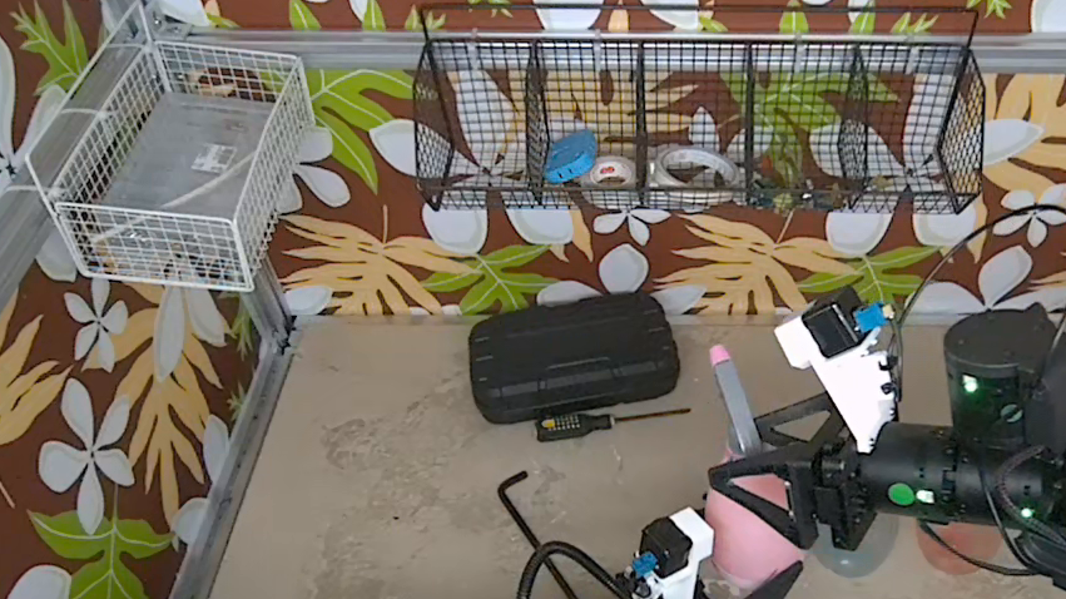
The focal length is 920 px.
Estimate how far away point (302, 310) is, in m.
1.264
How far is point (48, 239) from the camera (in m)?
0.773
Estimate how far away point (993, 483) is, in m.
0.509
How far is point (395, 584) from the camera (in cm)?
98.9
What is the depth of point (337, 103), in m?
1.020
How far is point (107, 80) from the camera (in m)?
0.875
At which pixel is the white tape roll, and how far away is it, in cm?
(689, 169), 100.5 cm
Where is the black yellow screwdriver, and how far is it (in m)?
(555, 426), 1.095 m
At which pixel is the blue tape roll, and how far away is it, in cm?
(571, 158), 96.6 cm
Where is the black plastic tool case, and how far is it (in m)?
(598, 350), 1.129 m
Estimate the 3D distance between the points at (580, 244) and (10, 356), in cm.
62.6
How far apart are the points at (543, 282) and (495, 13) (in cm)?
37.7
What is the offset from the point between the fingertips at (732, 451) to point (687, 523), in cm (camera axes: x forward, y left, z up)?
6.7, 2.9, -5.6
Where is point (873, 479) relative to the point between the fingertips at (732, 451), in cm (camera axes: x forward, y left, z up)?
-7.7, -7.9, -1.3
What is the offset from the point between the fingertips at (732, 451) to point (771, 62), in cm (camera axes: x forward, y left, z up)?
32.6, -6.2, 38.9
